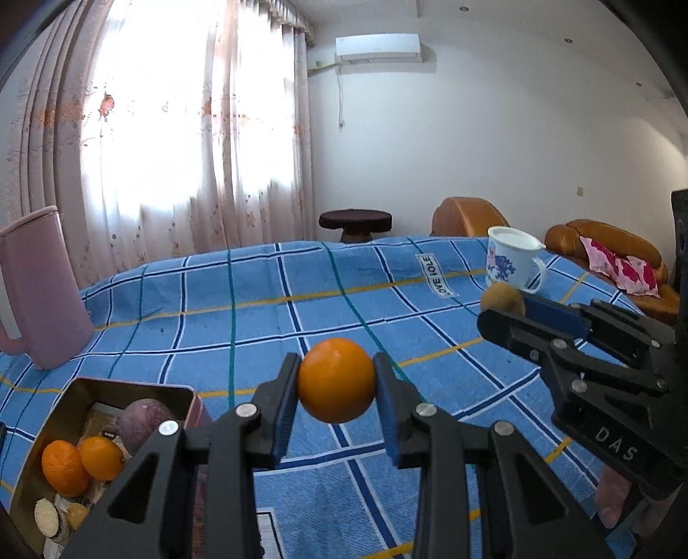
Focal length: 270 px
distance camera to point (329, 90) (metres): 1.986
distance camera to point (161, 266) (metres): 0.355
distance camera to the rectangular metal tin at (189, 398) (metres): 0.156
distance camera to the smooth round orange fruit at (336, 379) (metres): 0.096
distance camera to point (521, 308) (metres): 0.116
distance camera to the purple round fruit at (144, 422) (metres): 0.119
